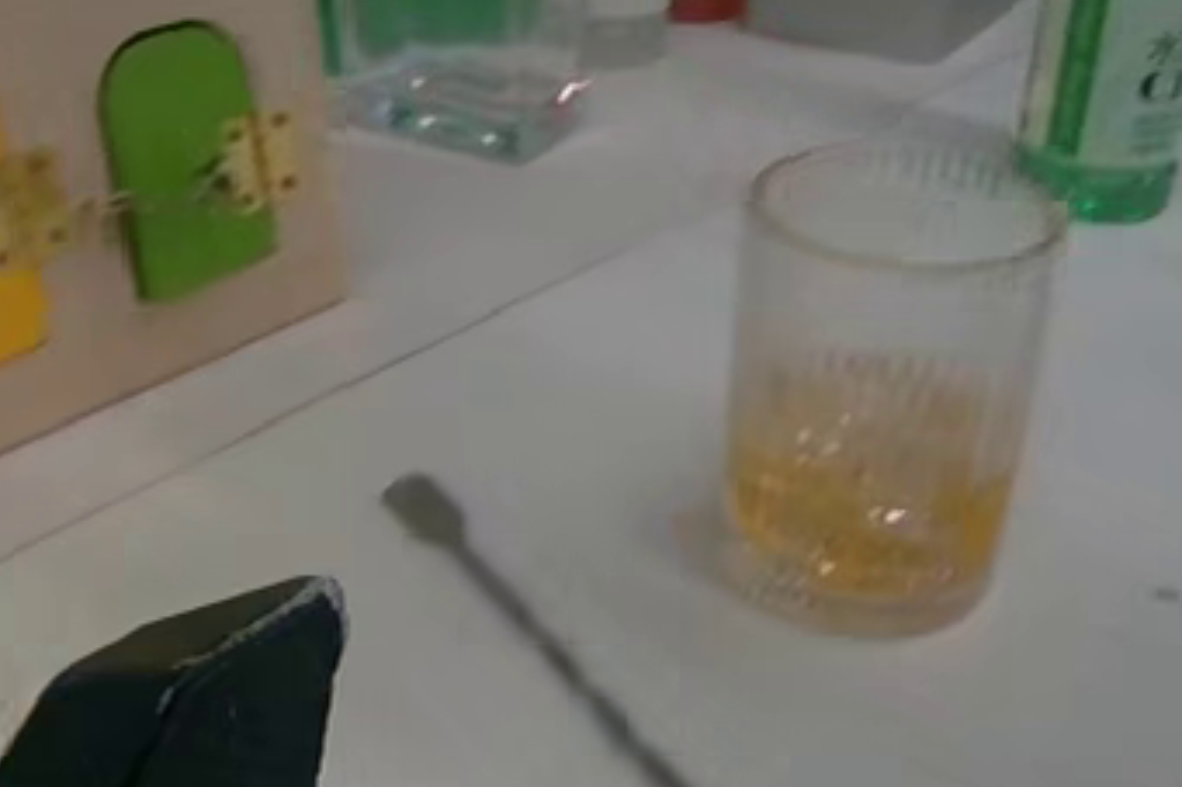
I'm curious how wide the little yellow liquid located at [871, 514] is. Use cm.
Just about 6.5cm.
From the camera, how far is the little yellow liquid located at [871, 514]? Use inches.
About 12.0in.
